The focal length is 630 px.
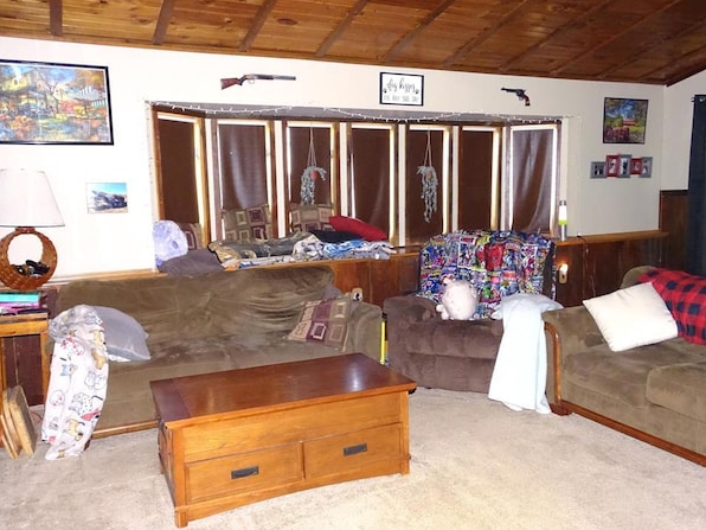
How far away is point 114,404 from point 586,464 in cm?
253

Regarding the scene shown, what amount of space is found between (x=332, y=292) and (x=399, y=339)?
1.94 ft

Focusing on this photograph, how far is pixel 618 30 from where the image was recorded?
16.8 ft

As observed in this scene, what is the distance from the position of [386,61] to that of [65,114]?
8.13 ft

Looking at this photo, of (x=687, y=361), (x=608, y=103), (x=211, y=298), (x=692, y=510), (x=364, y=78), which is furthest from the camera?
(x=608, y=103)

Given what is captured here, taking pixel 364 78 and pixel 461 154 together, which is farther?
pixel 461 154

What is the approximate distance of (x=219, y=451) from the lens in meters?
2.73

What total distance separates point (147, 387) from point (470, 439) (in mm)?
1838

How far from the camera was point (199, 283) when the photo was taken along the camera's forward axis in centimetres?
427

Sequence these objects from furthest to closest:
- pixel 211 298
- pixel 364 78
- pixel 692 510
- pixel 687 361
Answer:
1. pixel 364 78
2. pixel 211 298
3. pixel 687 361
4. pixel 692 510

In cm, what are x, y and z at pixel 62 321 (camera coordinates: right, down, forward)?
(-165, 32, 357)

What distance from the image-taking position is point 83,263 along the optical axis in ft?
14.4

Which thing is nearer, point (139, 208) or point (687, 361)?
point (687, 361)

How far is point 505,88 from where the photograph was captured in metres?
5.75

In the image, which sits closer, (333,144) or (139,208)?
(139,208)

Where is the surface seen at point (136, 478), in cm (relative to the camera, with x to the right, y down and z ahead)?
(-107, 106, 312)

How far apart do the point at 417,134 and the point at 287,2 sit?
237 centimetres

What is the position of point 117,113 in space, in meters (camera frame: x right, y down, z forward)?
(-1.63, -1.05, 4.35)

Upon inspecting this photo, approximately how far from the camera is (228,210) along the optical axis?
5.42 metres

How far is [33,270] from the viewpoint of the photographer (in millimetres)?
3841

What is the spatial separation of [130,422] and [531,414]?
237 cm

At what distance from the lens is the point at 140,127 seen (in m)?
4.43

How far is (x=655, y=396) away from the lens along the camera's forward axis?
3.19 metres
